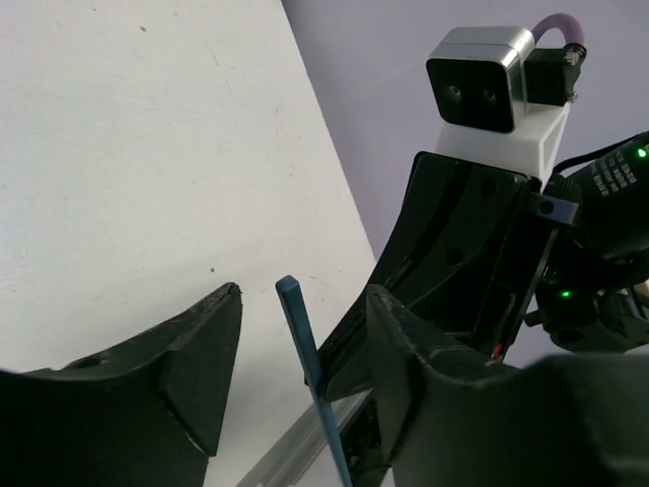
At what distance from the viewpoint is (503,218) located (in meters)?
0.17

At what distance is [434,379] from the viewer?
61 millimetres

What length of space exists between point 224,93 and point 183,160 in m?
0.15

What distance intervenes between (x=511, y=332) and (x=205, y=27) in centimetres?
54.8

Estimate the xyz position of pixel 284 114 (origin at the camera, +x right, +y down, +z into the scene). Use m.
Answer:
(-0.053, -0.219, 0.653)

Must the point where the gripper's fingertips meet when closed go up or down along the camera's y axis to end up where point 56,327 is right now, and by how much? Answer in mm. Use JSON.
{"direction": "down", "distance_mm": 41}

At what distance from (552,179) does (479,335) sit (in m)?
0.10

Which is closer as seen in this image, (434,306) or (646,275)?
(434,306)

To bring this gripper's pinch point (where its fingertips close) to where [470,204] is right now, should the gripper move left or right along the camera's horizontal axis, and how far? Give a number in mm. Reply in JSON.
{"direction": "right", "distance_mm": 74}

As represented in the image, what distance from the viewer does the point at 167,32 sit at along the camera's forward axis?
47.4 cm

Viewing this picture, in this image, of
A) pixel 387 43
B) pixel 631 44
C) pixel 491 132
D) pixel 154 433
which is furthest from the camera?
pixel 387 43

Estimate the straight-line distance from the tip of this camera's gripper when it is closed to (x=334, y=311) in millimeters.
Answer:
467

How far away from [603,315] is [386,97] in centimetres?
62.2

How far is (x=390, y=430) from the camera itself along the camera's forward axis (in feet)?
0.28

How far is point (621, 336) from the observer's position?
26.2 cm

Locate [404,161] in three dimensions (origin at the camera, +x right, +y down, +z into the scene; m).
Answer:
(0.173, -0.169, 0.787)

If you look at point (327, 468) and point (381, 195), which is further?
point (381, 195)

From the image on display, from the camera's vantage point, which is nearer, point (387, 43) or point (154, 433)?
point (154, 433)

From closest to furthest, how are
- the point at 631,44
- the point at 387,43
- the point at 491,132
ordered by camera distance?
the point at 491,132 → the point at 631,44 → the point at 387,43

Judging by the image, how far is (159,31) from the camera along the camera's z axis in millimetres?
463

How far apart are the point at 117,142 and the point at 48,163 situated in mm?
72

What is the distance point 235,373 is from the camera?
41.2 cm

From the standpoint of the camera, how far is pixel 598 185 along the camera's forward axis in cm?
21.2

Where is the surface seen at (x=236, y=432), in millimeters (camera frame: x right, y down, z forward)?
(-78, 182, 388)

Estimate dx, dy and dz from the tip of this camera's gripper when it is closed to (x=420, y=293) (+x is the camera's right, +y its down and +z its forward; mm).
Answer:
(50, 3, 22)

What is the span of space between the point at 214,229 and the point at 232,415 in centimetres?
19.6

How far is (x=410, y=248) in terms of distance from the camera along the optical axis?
7.28 inches
